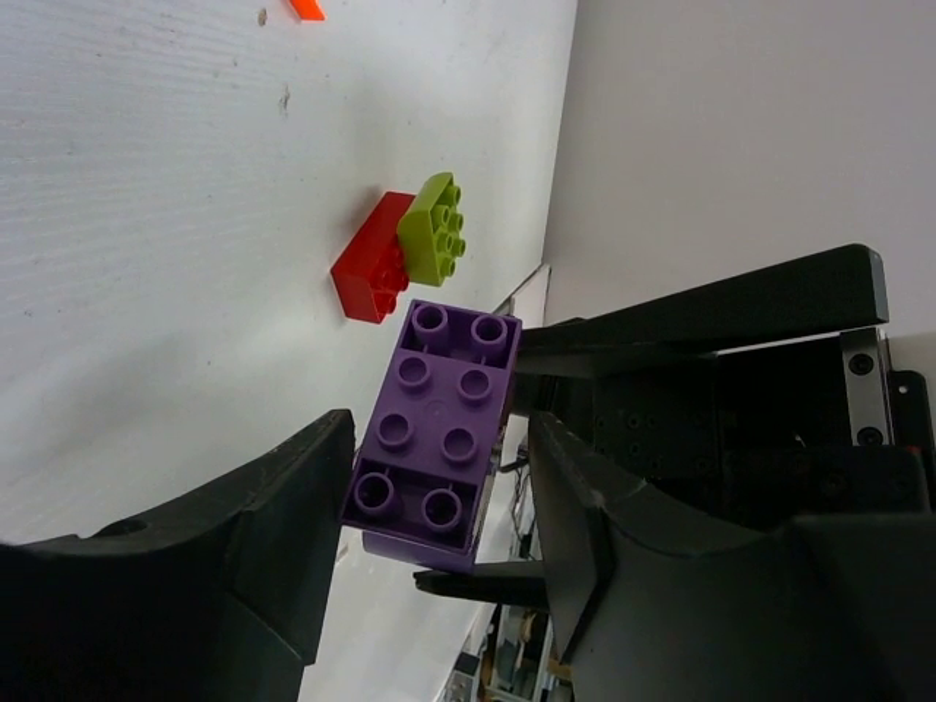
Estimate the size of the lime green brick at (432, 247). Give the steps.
Physical span ≈ 5.0 cm
Edge pixels: (425, 182), (436, 285)
Span in the image = √((436 − 425)² + (285 − 182)²) = 104 px
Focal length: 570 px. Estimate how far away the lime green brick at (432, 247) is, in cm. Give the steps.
Distance from the camera = focal length × physical span ÷ span in the image = 570 × 5.0 ÷ 104 = 27.4 cm
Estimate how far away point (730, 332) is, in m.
0.159
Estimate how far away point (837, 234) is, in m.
0.668
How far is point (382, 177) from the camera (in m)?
0.287
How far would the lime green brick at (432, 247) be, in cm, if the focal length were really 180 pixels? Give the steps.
Distance from the camera = focal length × physical span ÷ span in the image = 180 × 5.0 ÷ 104 = 8.7 cm
